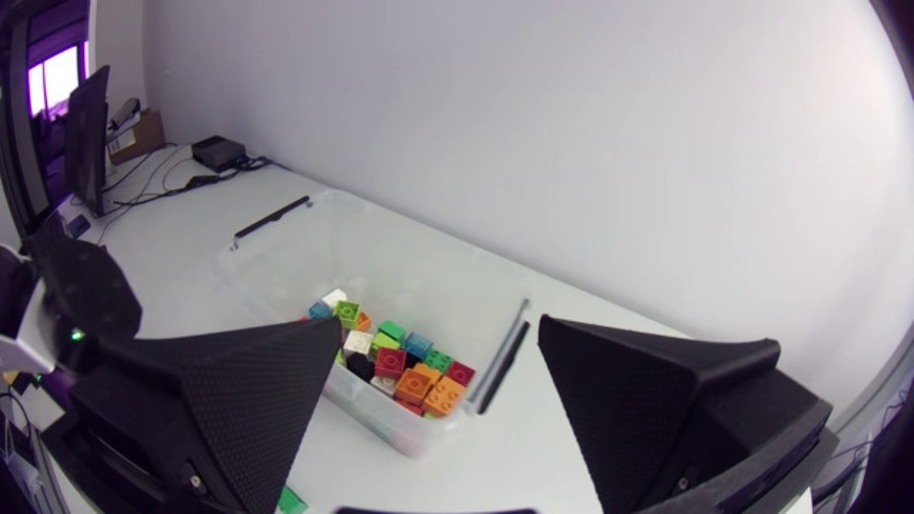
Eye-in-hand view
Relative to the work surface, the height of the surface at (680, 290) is 7 centimetres.
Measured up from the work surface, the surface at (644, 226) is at 15 centimetres.
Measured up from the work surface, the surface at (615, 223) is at 14 centimetres.
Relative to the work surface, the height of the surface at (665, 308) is 2 centimetres.
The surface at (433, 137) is 18 centimetres above the work surface.
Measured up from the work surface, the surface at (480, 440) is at 0 centimetres.
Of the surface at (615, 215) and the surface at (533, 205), the surface at (615, 215) is higher.
